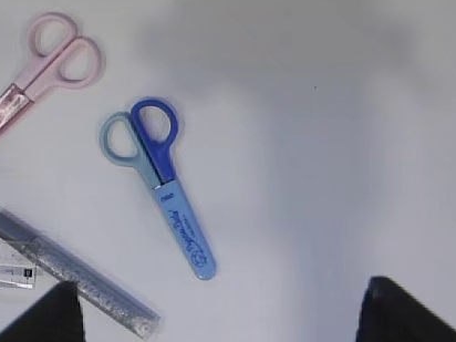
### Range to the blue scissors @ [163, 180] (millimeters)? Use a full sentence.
From the lens, the blue scissors @ [163, 180] are about 351 mm away.

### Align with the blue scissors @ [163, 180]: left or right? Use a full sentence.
Relative to the end effector, the blue scissors @ [163, 180] falls on the left.

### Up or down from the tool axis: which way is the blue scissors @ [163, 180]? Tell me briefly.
Shift down.

